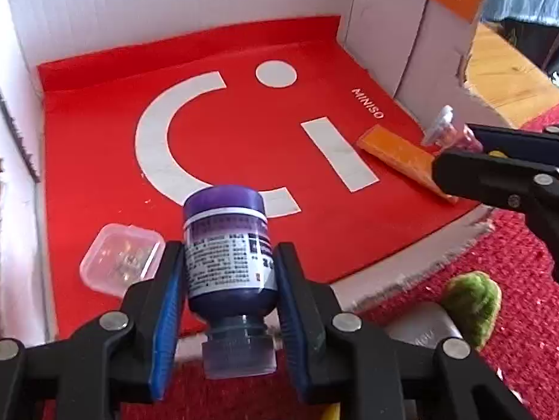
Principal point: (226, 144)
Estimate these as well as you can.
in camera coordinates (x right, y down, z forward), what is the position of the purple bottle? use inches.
(0.0, 1.2, 3.9)
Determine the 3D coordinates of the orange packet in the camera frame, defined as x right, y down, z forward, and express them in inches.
(3.8, -0.4, 8.6)
